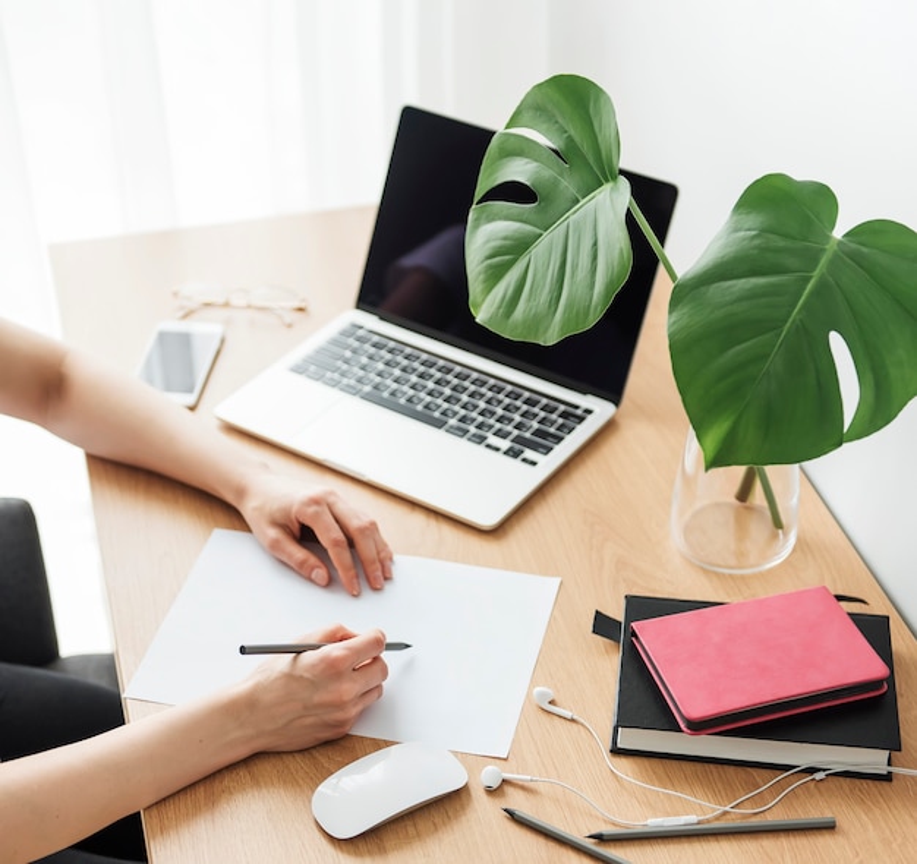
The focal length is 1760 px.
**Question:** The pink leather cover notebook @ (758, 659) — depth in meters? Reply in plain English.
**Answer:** Somewhere near 1.27 meters.

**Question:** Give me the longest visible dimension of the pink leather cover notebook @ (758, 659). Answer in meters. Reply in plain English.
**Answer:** About 0.17 meters, I think.

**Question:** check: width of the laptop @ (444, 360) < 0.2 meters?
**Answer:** no

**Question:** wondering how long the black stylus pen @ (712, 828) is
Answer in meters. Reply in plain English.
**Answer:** 0.17 meters, roughly.

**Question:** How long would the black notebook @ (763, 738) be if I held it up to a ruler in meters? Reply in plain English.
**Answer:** 0.20 meters.

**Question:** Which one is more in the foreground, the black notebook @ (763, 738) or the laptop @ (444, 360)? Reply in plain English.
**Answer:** The black notebook is closer.

